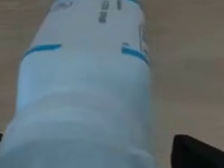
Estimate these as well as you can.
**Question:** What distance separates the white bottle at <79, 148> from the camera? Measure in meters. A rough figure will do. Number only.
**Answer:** 0.08

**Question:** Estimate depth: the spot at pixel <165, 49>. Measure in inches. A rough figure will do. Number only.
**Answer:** 6

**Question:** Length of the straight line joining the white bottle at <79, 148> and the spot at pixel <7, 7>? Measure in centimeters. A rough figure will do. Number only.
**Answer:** 14

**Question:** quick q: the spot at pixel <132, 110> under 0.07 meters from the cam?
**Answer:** no

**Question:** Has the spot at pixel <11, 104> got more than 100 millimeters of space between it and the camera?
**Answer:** yes

